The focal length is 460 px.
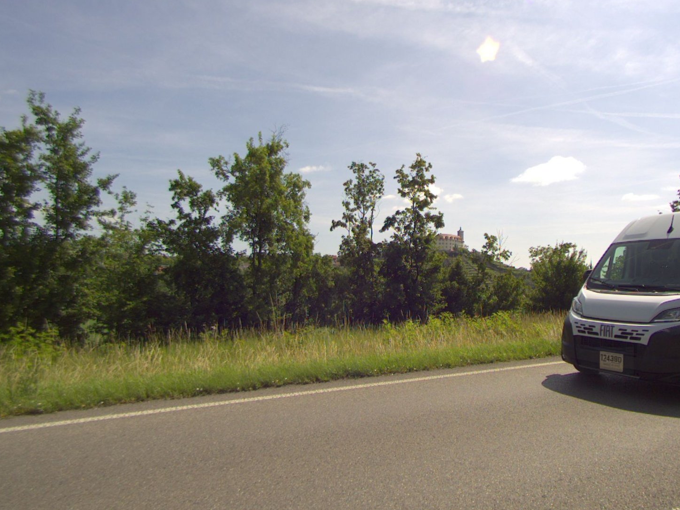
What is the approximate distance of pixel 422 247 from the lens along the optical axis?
85.4 feet

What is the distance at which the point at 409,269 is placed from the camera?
978 inches

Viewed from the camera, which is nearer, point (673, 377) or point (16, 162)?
point (673, 377)

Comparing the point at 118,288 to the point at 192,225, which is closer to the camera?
the point at 118,288

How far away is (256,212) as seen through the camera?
20750 millimetres

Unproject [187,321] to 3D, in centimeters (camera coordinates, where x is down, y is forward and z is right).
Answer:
(255, 1895, -606)

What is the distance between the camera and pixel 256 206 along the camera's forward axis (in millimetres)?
20463

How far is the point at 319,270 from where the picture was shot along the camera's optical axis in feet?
72.2

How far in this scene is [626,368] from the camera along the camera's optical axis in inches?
280

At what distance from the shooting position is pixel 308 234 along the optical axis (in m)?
21.7

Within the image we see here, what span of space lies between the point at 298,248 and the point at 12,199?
10.3m

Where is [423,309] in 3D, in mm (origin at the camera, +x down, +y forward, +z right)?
(2860, 24938, 4590)

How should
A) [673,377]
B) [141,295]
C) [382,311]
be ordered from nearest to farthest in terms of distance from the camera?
[673,377] → [141,295] → [382,311]

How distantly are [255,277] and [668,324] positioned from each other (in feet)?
55.8

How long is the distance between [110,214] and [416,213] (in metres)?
15.1

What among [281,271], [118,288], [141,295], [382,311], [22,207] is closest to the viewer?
[22,207]

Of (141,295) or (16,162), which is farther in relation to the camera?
(141,295)

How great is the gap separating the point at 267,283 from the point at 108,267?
6557 mm

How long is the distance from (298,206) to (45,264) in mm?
10809

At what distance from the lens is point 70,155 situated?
16420 millimetres

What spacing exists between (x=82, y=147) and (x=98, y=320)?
6.38m

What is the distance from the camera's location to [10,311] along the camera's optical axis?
16.0 m

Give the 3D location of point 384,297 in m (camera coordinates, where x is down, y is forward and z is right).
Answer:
(2.10, 23.77, 2.32)
